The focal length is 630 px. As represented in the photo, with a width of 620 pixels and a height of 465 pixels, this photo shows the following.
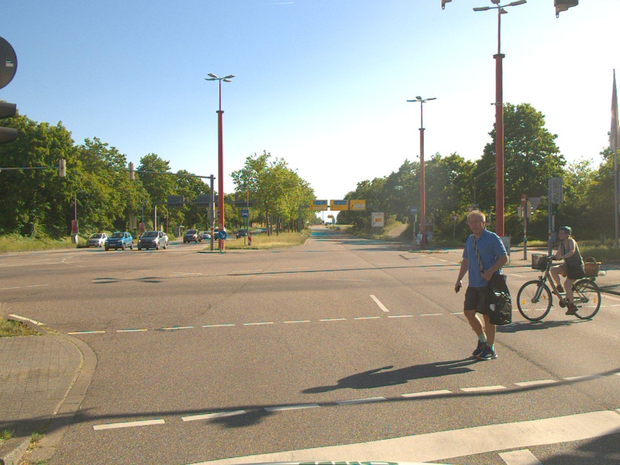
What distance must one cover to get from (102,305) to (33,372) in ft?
20.4

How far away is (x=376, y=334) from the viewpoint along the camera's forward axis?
9.59m

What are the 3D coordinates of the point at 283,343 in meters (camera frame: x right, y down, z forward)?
(-0.37, 1.50, 8.83)

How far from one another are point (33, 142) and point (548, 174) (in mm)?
53561

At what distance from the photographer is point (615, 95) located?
115 feet

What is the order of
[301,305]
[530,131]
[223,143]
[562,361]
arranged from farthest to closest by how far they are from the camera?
[530,131]
[223,143]
[301,305]
[562,361]

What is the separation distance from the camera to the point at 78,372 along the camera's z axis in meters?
7.03

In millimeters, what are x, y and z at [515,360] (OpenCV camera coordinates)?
(2531, 1503, 7679)

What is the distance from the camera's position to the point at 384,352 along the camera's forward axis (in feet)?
27.2

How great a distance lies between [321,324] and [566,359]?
417 cm

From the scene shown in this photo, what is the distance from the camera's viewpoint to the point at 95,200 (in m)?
75.4

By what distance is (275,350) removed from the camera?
27.8ft

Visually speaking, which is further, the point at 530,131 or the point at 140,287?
the point at 530,131

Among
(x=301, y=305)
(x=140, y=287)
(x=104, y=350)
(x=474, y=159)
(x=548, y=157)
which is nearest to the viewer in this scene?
(x=104, y=350)

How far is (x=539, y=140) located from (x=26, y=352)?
202ft

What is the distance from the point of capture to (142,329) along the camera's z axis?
10113 mm

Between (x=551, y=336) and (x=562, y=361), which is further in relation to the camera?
(x=551, y=336)

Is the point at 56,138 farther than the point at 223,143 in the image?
Yes

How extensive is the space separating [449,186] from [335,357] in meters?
68.5

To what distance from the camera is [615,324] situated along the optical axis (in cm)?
1077

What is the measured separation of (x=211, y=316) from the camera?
11.6 metres

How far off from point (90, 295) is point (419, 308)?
779 centimetres

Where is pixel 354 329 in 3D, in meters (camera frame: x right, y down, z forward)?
(0.71, 1.50, 10.09)
